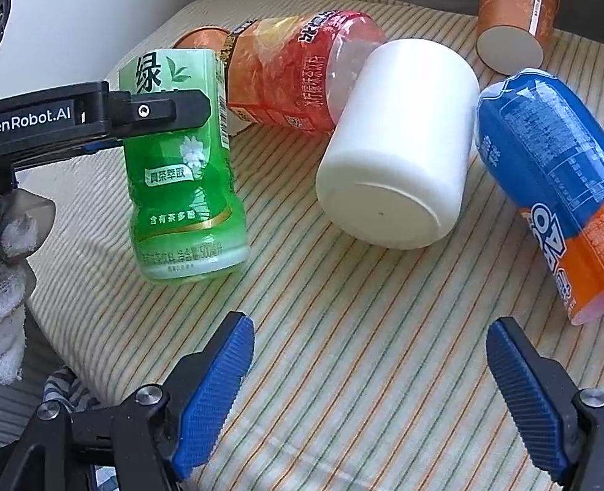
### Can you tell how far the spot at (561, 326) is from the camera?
The spot at (561, 326) sits about 0.145 m away.

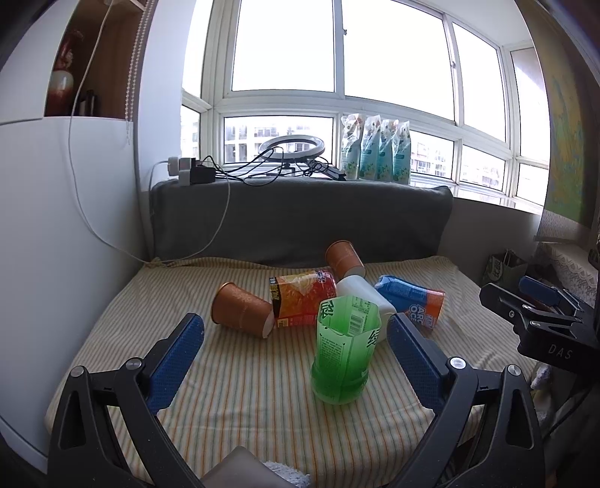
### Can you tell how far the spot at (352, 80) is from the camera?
The spot at (352, 80) sits about 1.069 m away.

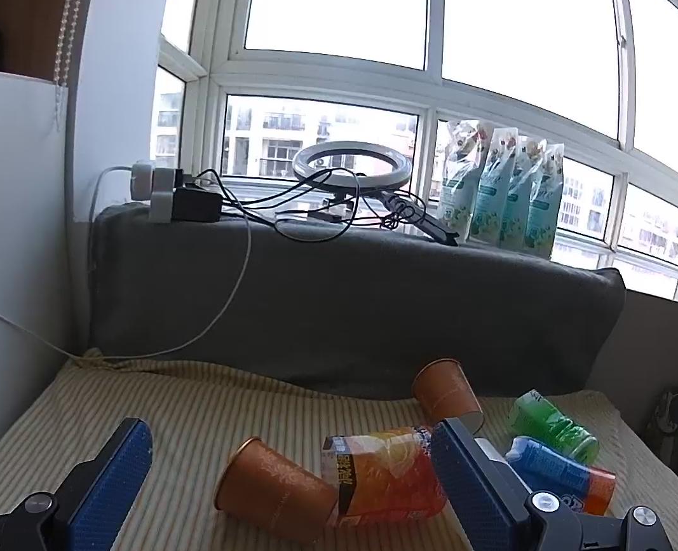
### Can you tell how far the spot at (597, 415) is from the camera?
The spot at (597, 415) sits about 0.473 m away.

